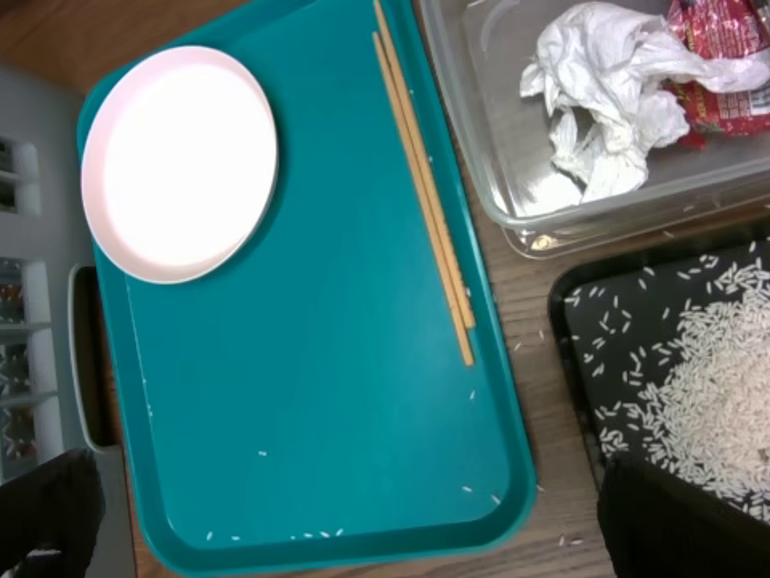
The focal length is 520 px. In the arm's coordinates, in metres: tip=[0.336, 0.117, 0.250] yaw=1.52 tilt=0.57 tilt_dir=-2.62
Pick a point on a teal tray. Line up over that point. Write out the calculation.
Teal tray: pixel (286, 358)
Going straight down, the gripper lands at: (479, 359)
Error right in the picture ≈ -0.139 m
Error up in the picture ≈ -0.005 m
Picture right, in the arm's axes = (cos(yaw), sin(yaw)) = (cos(1.52), sin(1.52)) = (0.051, 0.999)
Picture up, in the arm's axes = (-sin(yaw), cos(yaw)) = (-0.999, 0.051)
Move = error right × picture right + error up × picture up = -0.139 × (0.051, 0.999) + (-0.005) × (-0.999, 0.051) = (-0.002, -0.139) m
Goal = tip + move = (0.336, 0.117) + (-0.002, -0.139) = (0.334, -0.022) m
Length of the move = √((-0.002)² + (-0.139)²) = 0.139 m
Lined up before moving (within 0.02 m)? 0.139 ≥ 0.02, so no
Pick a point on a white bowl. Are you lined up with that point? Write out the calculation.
White bowl: pixel (180, 159)
Going straight down, the gripper lands at: (479, 359)
Error right in the picture ≈ -0.237 m
Error up in the picture ≈ 0.152 m
Picture right, in the arm's axes = (cos(yaw), sin(yaw)) = (cos(1.52), sin(1.52)) = (0.051, 0.999)
Picture up, in the arm's axes = (-sin(yaw), cos(yaw)) = (-0.999, 0.051)
Move = error right × picture right + error up × picture up = -0.237 × (0.051, 0.999) + 0.152 × (-0.999, 0.051) = (-0.164, -0.229) m
Goal = tip + move = (0.336, 0.117) + (-0.164, -0.229) = (0.172, -0.112) m
Length of the move = √((-0.164)² + (-0.229)²) = 0.282 m
Lined up (within 0.02 m)? 0.282 ≥ 0.02, so no
